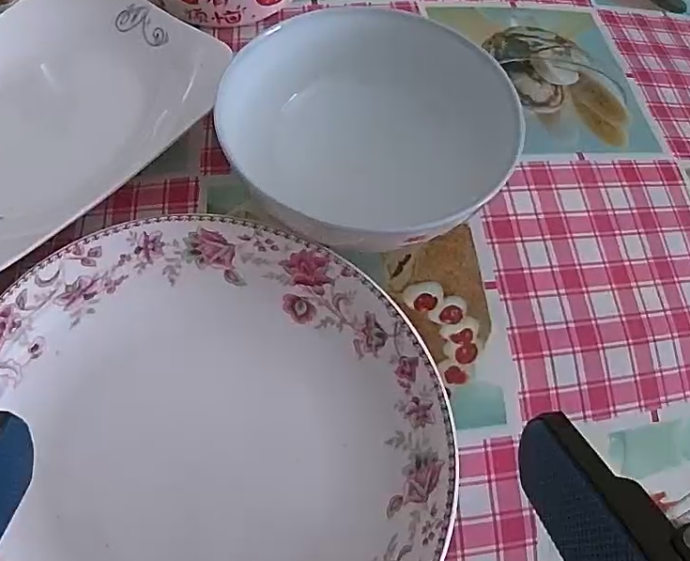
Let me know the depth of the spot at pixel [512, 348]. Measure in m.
Close to 0.220 meters.

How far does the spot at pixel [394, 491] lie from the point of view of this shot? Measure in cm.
Roughly 18.2 centimeters from the viewpoint.

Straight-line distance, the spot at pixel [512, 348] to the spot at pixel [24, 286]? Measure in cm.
Just about 18.8 centimeters.

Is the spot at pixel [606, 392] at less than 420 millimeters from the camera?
yes

